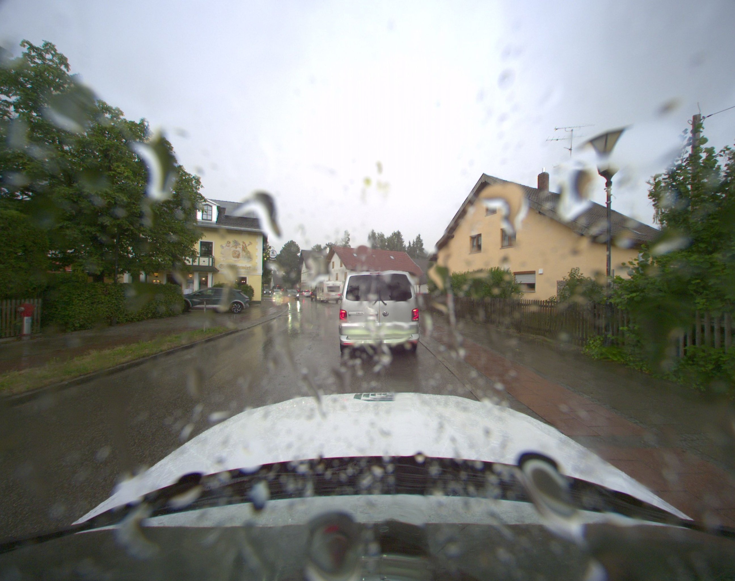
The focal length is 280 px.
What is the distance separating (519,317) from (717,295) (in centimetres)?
487

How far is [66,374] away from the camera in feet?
16.0

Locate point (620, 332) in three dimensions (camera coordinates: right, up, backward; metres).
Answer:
(4.69, -0.81, -5.20)

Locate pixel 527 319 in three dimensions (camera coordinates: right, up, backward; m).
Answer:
(4.58, -0.88, -8.16)

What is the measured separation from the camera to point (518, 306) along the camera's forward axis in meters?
8.62

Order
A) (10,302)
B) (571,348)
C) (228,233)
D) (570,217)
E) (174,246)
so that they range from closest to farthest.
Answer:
(571,348) < (10,302) < (174,246) < (570,217) < (228,233)

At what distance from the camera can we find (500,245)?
16700mm

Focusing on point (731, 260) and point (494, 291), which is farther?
point (494, 291)

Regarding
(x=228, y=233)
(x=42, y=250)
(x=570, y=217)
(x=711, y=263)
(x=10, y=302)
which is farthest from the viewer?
(x=228, y=233)

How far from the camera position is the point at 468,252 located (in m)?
19.1

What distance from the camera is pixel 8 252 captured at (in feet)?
22.8

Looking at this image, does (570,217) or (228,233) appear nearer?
(570,217)

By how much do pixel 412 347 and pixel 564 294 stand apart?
8484mm

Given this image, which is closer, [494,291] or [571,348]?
[571,348]

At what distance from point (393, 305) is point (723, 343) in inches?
193

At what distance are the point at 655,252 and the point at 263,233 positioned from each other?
2617 cm

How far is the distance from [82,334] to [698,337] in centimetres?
1495

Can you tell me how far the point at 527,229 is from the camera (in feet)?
49.3

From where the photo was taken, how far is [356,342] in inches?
233

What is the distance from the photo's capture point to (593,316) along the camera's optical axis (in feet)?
19.4

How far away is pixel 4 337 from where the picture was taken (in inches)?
285

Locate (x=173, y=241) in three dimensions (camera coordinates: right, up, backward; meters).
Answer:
(-8.70, 2.04, -12.00)

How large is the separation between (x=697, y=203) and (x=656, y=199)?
48cm
